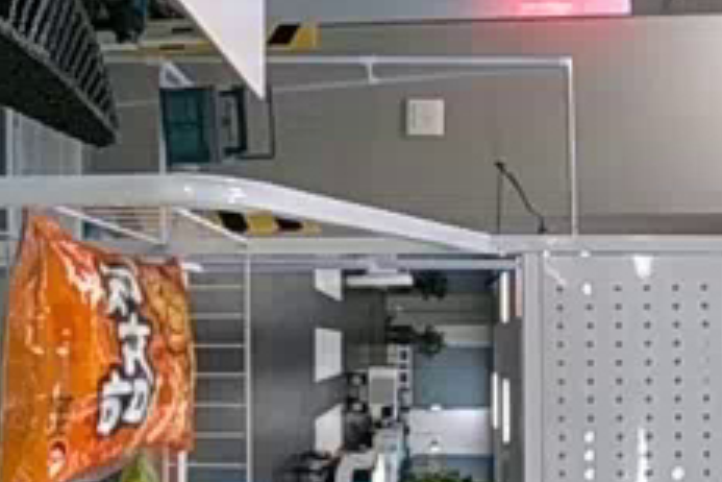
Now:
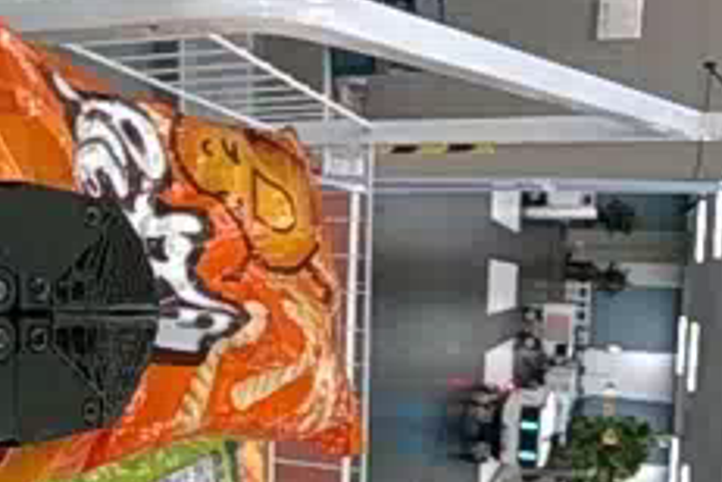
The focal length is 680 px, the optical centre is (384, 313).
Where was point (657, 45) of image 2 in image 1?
[457, 144]
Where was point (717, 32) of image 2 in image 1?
[504, 133]
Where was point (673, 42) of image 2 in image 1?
[470, 141]
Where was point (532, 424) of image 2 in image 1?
out of view
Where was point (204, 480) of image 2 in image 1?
out of view
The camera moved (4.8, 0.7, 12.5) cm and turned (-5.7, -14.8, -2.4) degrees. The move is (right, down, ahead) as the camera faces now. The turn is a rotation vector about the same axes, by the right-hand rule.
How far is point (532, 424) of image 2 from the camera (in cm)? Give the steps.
Same point in image 1: out of view, so can't triangulate
Depth by eye ~ 570.1 cm
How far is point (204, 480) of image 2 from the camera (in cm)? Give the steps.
Same point in image 1: out of view, so can't triangulate
Depth by eye ~ 39.1 cm
